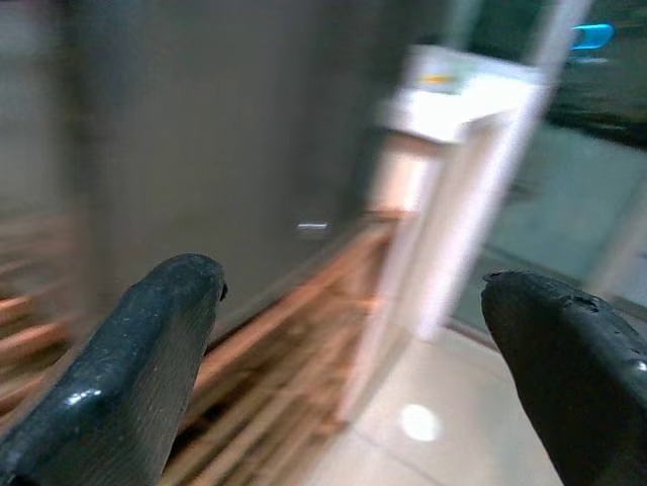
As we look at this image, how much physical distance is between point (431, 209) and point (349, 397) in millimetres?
449

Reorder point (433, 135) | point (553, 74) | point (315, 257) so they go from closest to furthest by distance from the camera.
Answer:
1. point (315, 257)
2. point (433, 135)
3. point (553, 74)

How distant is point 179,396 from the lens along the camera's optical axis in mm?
75

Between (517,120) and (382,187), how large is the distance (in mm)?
535

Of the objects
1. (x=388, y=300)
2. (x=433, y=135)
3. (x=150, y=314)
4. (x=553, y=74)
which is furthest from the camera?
(x=553, y=74)

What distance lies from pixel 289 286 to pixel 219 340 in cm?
11.2

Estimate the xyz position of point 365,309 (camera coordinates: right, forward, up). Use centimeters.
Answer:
(7.9, 79.0, -13.4)

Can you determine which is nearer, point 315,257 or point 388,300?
point 315,257

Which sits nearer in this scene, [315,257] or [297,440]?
[315,257]

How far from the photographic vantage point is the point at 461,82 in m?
0.97

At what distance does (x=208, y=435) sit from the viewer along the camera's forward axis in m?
0.46

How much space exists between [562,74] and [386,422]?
39.54 inches

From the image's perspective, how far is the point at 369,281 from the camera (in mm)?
779

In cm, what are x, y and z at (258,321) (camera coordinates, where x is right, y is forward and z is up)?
(-6.7, 41.7, -8.3)

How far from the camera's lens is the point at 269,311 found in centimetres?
43.5

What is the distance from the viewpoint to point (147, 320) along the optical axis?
65 mm

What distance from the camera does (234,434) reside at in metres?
0.50

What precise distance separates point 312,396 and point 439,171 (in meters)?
0.48

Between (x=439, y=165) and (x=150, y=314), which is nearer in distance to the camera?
(x=150, y=314)

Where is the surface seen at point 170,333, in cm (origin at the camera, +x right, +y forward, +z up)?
(-2.5, 6.7, -1.5)

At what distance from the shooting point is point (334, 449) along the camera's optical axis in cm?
95.7

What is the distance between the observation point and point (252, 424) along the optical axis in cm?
52.9

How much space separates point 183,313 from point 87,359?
1.7 centimetres
